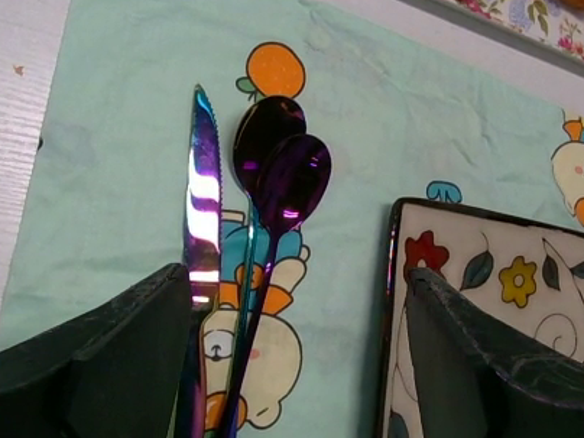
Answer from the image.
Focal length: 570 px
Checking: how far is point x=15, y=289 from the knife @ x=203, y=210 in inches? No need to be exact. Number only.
4

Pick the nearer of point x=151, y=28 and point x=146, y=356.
point x=146, y=356

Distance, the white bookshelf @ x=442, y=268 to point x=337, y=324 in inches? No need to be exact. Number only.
no white bookshelf visible

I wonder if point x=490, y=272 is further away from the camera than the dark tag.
no dark tag in this image

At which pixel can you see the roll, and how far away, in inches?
can't see any roll

